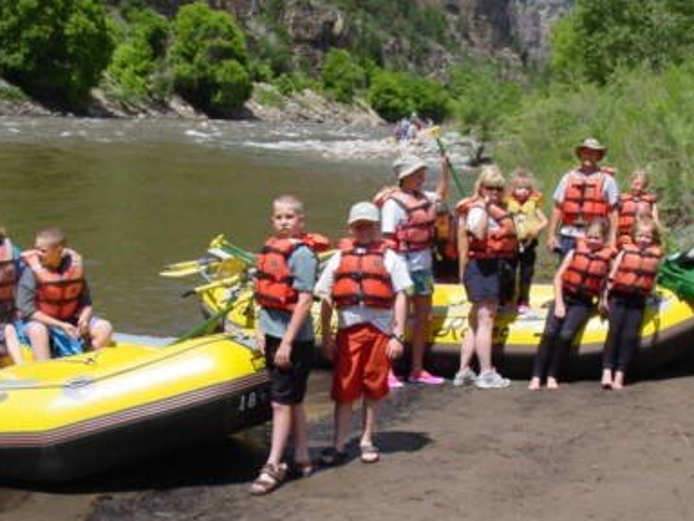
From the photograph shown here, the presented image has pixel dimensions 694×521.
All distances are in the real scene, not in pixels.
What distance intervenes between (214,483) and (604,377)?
2.87 m

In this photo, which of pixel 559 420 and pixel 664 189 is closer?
pixel 559 420

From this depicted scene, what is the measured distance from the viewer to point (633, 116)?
13.7 metres

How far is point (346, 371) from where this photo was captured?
557cm

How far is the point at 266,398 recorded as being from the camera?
225 inches

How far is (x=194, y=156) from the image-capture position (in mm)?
30085

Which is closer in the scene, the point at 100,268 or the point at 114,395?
the point at 114,395

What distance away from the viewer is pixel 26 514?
17.7 ft

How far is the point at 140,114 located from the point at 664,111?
4670 cm

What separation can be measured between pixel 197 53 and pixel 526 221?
63.1m

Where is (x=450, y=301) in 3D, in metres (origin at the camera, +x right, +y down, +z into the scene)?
(0.75, 0.30, 7.80)

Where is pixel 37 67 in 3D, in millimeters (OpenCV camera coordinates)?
(-14766, -9146, 51788)

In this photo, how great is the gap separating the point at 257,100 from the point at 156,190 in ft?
183

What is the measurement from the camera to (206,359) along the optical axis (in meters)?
5.60

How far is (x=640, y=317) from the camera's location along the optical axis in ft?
23.2

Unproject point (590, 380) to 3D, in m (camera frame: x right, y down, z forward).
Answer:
(1.68, 0.83, 7.42)

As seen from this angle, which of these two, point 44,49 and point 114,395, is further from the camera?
point 44,49

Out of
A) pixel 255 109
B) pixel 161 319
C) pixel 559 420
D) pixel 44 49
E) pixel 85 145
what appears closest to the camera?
pixel 559 420

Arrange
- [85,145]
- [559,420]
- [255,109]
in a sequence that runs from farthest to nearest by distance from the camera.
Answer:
[255,109]
[85,145]
[559,420]

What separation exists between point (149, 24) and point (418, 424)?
6987cm

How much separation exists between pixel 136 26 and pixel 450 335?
229 feet

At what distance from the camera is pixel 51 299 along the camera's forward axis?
21.9 feet

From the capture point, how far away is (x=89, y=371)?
586cm
